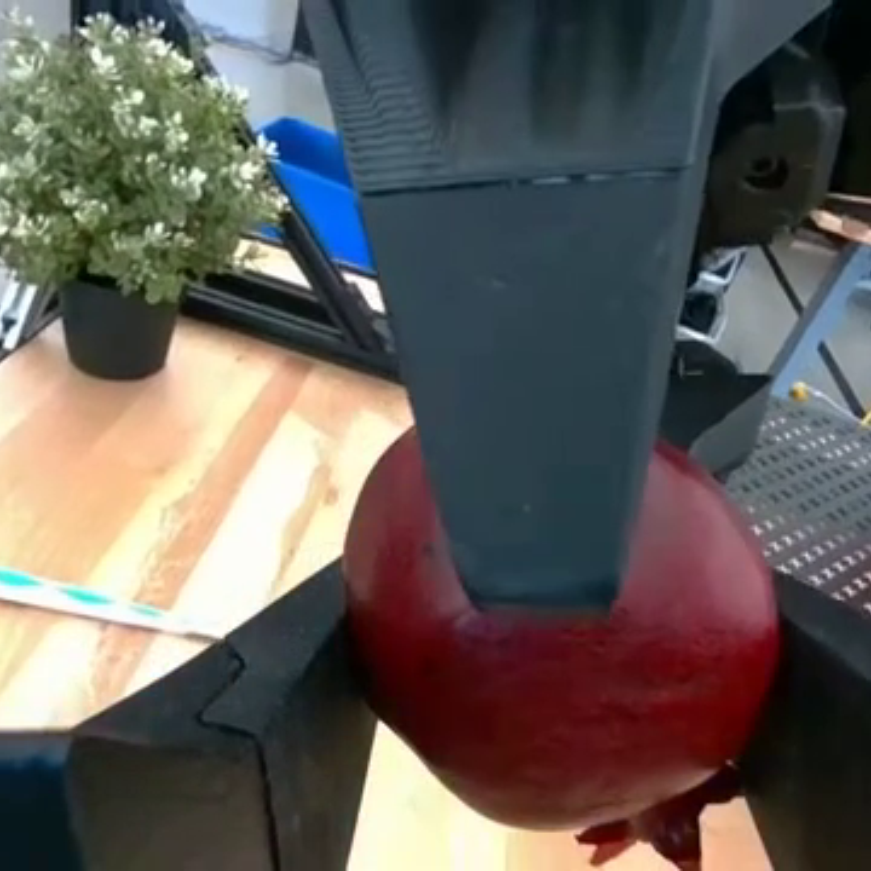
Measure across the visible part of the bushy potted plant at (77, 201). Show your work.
Physical size ~ 15.3 cm
Edge pixels: (19, 279), (185, 59)
Apparent size = sqrt((185 - 19)**2 + (279 - 59)**2) = 276 px
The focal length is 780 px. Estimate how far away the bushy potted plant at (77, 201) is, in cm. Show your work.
Distance from the camera = focal length * physical size / apparent size = 780 * 15.3 / 276 = 43.2 cm
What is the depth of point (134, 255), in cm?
42.2
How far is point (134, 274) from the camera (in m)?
0.432
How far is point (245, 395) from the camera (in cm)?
56.2
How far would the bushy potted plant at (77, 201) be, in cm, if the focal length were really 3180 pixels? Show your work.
Distance from the camera = focal length * physical size / apparent size = 3180 * 15.3 / 276 = 176.3 cm
